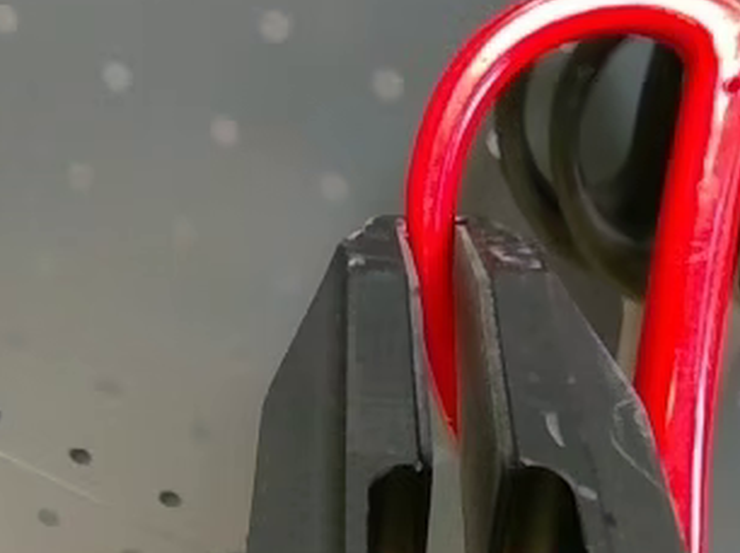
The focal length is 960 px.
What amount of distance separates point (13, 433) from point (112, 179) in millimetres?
71

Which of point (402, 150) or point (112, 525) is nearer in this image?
point (402, 150)

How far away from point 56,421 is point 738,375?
5.74 inches

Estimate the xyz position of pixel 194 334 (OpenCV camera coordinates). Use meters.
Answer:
(-0.037, 0.012, 0.201)

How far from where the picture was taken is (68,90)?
0.178 m

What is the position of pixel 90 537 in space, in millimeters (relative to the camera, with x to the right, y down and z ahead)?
(-67, 62, 232)

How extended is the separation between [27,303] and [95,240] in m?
0.023

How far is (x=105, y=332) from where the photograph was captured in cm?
20.3

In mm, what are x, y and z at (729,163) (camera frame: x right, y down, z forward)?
(42, -14, 112)

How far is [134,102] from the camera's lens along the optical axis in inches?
6.99

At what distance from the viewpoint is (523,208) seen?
0.151 meters

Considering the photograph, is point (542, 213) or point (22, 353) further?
point (22, 353)

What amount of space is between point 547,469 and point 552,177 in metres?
0.074

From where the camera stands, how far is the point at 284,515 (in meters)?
0.074

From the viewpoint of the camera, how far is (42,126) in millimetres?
183

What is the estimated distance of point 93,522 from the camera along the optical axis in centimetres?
22.9

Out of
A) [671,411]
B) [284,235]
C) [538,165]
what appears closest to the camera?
[671,411]

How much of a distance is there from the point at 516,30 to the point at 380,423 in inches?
2.19

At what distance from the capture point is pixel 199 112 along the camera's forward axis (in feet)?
0.581

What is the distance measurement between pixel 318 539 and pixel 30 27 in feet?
0.442

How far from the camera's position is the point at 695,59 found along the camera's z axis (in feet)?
0.371

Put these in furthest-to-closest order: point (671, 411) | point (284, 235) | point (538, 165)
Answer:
1. point (284, 235)
2. point (538, 165)
3. point (671, 411)

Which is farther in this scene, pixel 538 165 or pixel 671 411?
pixel 538 165
